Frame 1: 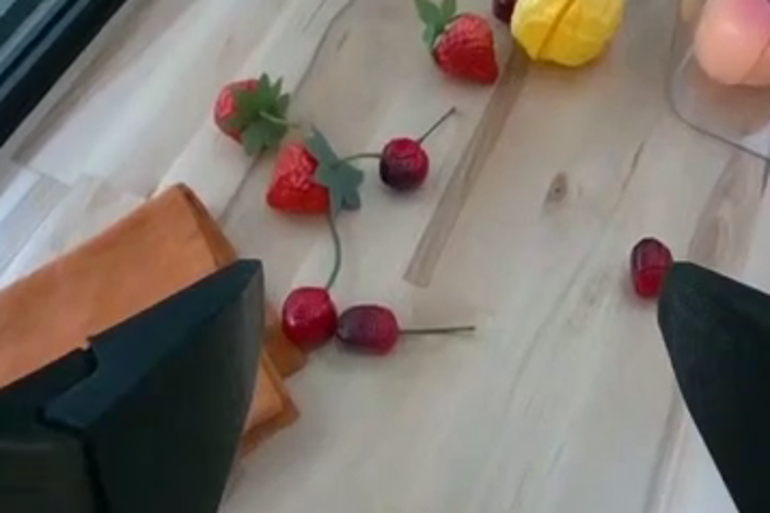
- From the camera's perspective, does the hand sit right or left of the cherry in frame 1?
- left
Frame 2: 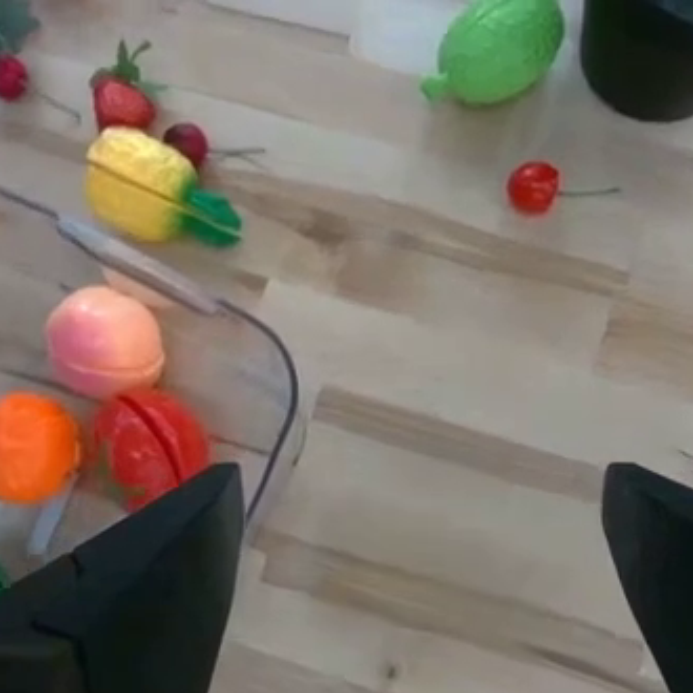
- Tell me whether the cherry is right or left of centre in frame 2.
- right
